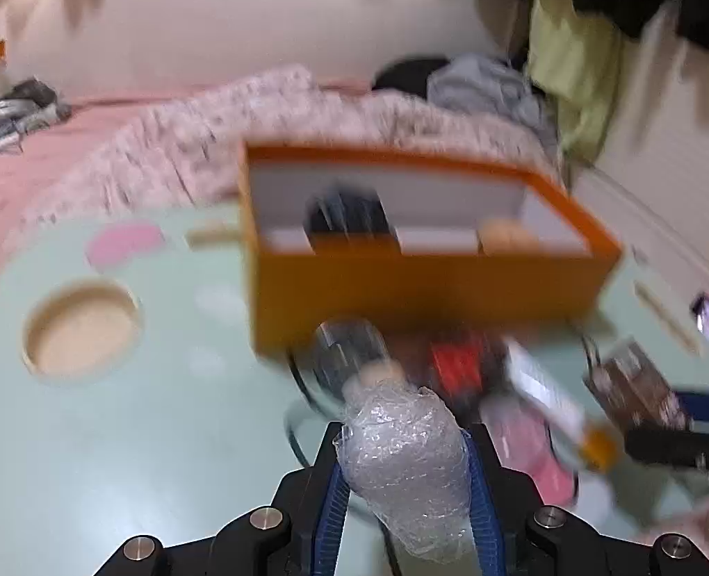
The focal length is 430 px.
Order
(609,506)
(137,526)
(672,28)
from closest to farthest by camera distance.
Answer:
(137,526) → (609,506) → (672,28)

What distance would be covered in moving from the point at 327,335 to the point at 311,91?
3.604ft

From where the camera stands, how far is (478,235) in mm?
323

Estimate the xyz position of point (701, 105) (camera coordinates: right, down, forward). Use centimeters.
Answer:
(73.2, -42.8, 64.2)

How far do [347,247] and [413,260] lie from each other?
3.4 cm

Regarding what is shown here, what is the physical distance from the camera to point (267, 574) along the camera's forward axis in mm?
62

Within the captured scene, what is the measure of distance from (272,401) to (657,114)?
1.058 metres

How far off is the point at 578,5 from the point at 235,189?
92.3 centimetres

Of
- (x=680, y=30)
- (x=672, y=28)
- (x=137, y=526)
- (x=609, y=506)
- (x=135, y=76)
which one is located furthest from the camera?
(x=135, y=76)

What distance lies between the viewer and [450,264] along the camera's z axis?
0.691 feet

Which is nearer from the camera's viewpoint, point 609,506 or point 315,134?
point 609,506

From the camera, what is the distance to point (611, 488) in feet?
0.591

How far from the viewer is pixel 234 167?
68.1 centimetres

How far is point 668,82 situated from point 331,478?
3.630ft

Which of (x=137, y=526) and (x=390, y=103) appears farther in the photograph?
(x=390, y=103)

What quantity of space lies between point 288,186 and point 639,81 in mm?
1017

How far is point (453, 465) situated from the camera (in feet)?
0.323

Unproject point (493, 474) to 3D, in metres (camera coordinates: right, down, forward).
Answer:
(0.030, 0.041, 0.085)

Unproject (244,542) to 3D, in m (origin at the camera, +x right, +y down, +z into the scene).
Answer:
(-0.021, 0.045, 0.066)

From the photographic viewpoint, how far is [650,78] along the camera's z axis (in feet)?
2.526

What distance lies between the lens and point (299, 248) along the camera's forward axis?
0.603 ft

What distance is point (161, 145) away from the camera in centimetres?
80.8

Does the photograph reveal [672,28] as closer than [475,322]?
No
